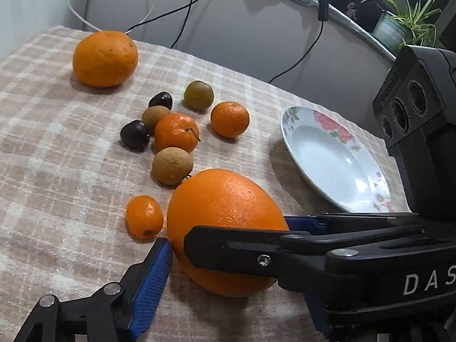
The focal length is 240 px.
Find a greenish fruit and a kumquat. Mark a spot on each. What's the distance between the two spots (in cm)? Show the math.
Greenish fruit: pixel (199, 95), depth ≈ 23.8 cm
Kumquat: pixel (144, 215), depth ≈ 13.4 cm
Offset in the image plane ≈ 11.2 cm
Depth offset = 23.8 − 13.4 = 10.4 cm
Straight-line distance = √(offset in the image plane² + depth offset²) = √(11.2² + 10.4²) = 15.3 cm
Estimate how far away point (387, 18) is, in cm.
45.6
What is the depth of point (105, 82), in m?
0.199
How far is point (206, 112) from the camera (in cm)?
25.8
